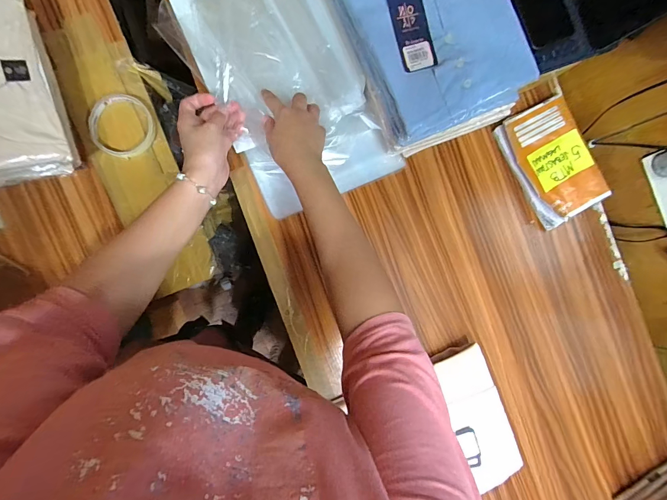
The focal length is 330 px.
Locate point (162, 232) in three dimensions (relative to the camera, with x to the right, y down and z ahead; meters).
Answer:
(-0.183, -0.019, 0.355)

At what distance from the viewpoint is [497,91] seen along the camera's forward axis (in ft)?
1.476

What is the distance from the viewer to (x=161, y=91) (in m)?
0.514

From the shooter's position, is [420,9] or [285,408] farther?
[420,9]

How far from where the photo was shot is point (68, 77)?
46.7 centimetres

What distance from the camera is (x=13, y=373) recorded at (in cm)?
24.2

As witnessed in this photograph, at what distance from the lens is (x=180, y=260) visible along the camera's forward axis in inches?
19.07

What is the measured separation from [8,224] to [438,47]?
0.620 metres

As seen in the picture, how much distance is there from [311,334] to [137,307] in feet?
0.810

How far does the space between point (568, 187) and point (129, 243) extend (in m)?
0.678

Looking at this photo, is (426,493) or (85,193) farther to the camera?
(85,193)

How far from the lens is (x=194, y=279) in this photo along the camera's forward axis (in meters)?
0.485

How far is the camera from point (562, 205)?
0.578 m

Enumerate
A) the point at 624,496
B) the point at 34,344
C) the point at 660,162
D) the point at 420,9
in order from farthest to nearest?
the point at 624,496, the point at 660,162, the point at 420,9, the point at 34,344

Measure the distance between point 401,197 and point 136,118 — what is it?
16.25 inches

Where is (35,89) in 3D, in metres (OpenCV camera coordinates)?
(-0.351, -0.189, 0.390)

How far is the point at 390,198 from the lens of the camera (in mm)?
540

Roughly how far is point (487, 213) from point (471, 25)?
0.281 meters

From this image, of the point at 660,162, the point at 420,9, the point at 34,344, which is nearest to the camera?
the point at 34,344

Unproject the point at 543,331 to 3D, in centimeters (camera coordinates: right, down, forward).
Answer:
(37.0, 14.4, 58.3)

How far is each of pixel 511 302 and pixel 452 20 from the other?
44.3cm

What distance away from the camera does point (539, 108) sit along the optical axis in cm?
57.6

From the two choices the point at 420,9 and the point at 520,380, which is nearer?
the point at 420,9
